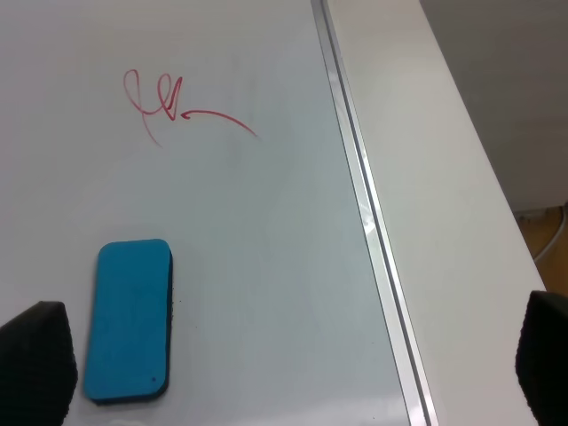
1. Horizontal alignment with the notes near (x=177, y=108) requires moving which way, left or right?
Left.
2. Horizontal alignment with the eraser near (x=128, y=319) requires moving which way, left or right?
Left.
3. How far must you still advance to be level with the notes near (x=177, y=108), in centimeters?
42.9 centimeters.
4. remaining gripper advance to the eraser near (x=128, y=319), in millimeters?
231 millimeters.
